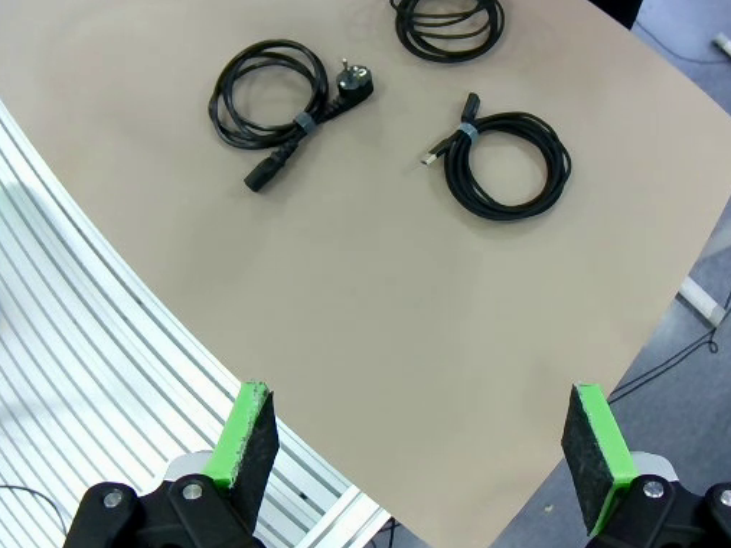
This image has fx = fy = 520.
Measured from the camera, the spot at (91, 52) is 56.3 cm away.
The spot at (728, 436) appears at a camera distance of 129.0 cm.
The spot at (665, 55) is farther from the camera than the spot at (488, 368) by 109.1 cm.
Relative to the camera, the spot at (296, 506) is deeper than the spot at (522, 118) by 8.6 cm.
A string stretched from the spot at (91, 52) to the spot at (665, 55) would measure 182.3 cm.
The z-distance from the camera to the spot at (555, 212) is 49.7 cm.
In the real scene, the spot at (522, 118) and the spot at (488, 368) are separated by 25.3 cm, point to point.
